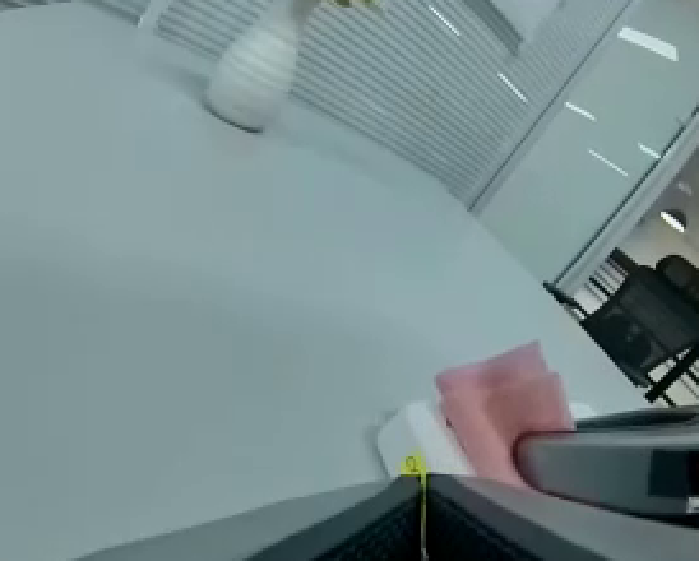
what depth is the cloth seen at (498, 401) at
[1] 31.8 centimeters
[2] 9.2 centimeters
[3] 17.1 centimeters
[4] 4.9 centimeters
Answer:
3
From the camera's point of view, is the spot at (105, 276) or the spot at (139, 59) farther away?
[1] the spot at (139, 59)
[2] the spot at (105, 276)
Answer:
1
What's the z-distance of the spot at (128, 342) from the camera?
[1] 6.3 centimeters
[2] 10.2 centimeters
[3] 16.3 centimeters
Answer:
3
